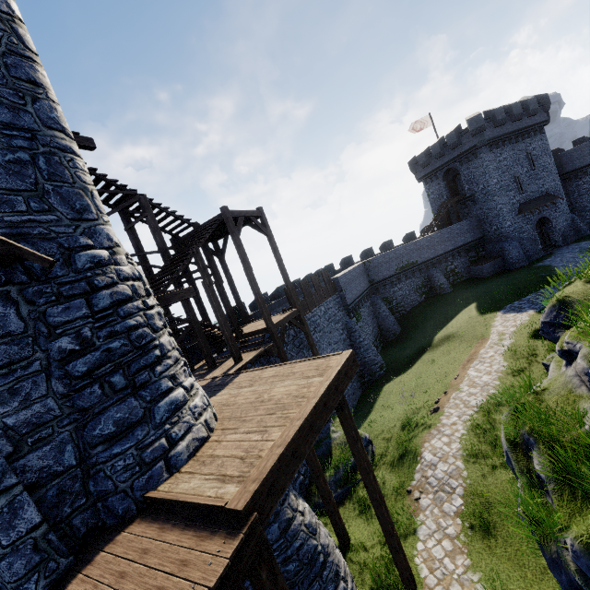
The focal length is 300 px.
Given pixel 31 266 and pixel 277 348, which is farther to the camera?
pixel 277 348

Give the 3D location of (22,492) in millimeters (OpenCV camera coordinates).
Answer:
(-3813, 2768, 4129)

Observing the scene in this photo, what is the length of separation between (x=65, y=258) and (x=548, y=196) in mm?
45410

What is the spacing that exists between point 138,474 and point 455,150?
41769 millimetres

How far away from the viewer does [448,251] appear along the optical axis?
3444 cm

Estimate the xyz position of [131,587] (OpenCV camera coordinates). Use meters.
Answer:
(-1.96, 3.50, 3.53)

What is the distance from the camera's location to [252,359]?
12.0 m

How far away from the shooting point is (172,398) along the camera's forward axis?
6121mm

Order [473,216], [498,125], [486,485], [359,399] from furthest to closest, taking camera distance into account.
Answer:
1. [473,216]
2. [498,125]
3. [359,399]
4. [486,485]

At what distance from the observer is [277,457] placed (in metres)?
4.64

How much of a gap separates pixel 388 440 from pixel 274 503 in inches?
462

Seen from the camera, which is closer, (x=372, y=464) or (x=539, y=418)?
(x=539, y=418)

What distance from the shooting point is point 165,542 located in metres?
4.04

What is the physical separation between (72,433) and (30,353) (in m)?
1.48

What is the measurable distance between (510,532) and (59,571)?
9875mm

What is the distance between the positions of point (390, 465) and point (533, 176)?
37.9 m

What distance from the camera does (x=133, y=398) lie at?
18.6 feet

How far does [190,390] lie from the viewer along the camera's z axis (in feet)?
22.0

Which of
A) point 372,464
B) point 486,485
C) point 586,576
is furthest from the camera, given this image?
point 372,464

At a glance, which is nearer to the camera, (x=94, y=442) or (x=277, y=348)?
(x=94, y=442)

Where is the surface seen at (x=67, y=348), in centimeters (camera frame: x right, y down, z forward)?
(-390, 93, 506)

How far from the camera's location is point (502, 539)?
7.66m

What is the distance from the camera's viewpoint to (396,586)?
7.73 m
